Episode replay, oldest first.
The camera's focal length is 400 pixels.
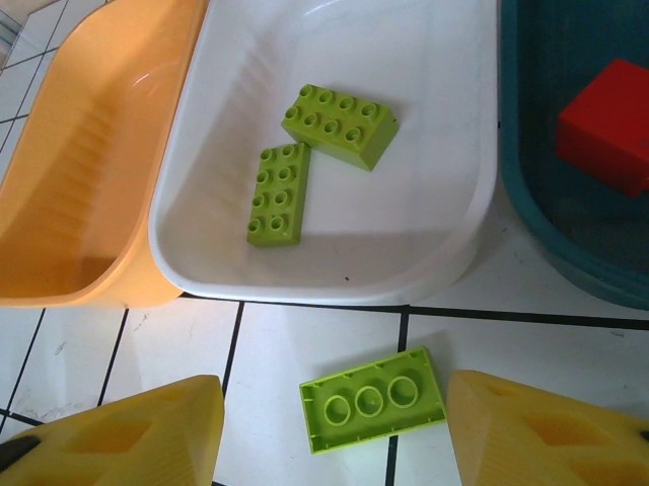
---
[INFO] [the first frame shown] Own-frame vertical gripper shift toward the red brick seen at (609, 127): up
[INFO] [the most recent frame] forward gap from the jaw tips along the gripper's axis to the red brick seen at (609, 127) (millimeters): 88
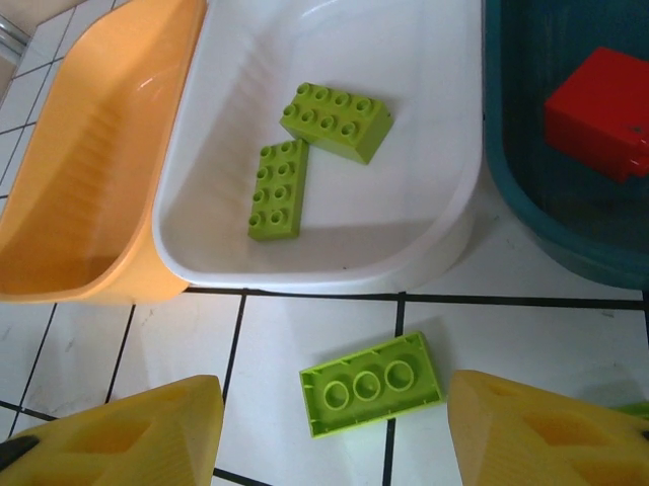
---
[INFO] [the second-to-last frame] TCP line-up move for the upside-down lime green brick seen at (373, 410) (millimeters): right 20, down 71
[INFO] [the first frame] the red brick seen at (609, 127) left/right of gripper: right
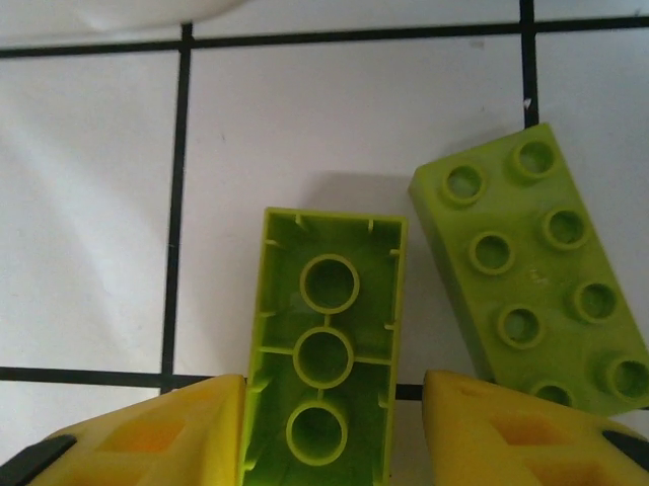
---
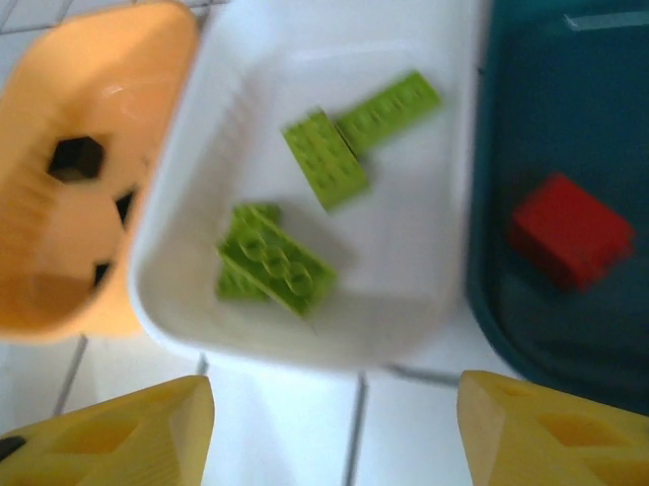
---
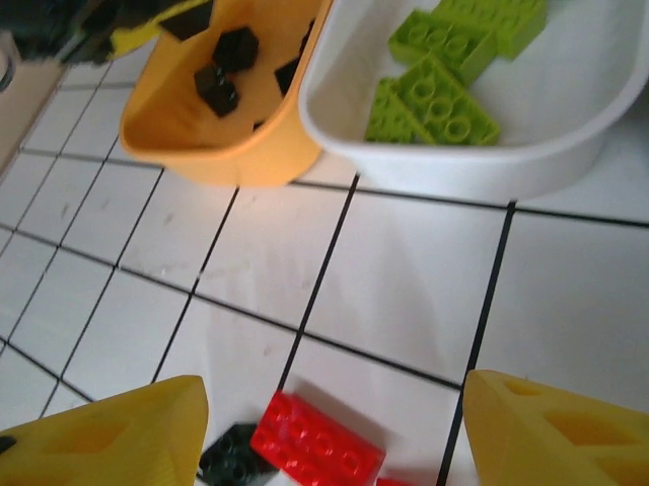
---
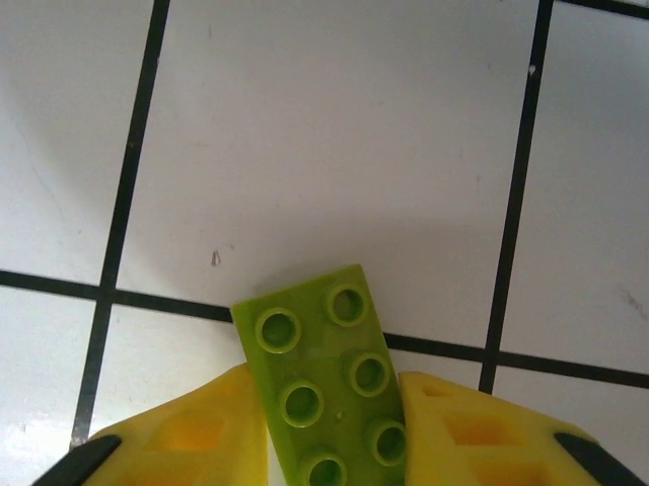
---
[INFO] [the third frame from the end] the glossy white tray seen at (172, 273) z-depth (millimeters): 225
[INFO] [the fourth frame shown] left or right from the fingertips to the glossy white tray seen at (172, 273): left
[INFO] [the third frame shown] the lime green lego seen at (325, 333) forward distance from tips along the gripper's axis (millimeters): 11
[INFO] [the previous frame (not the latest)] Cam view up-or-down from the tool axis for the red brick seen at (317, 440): down
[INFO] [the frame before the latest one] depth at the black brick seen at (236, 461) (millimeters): 210
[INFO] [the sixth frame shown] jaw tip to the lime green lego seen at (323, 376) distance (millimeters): 12
